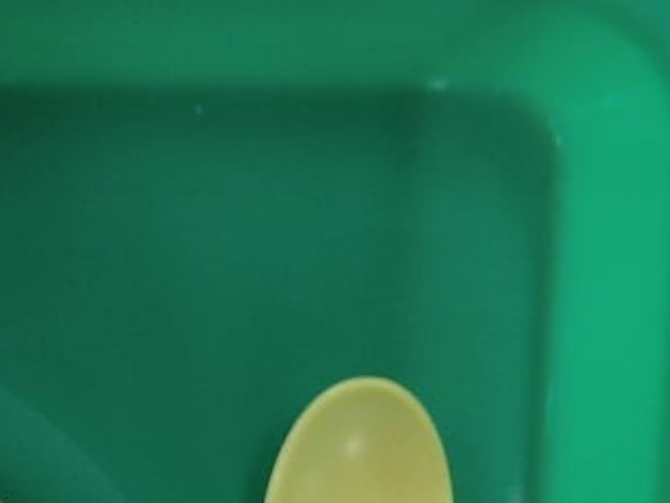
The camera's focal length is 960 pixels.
- The surface at x=79, y=376 and the surface at x=139, y=54: distance, in m?
= 0.056
- The surface at x=326, y=229 and the surface at x=419, y=108: distance, in m?
= 0.026
- The surface at x=617, y=378 and the surface at x=365, y=419: distance, in m?
= 0.045
- distance camera the surface at x=365, y=419
Use m.
= 0.158
- Estimate the camera's range to the surface at x=419, y=108. Use m.
= 0.168
- From the camera, how far is the surface at x=139, y=54, in m?
= 0.159
